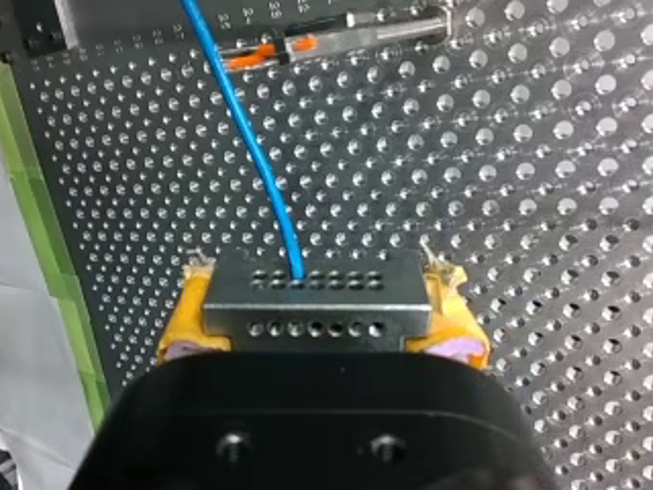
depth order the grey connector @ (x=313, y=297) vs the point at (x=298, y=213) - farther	the point at (x=298, y=213)
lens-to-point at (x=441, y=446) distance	7.3 cm
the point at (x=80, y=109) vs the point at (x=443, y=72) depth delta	15.2 cm
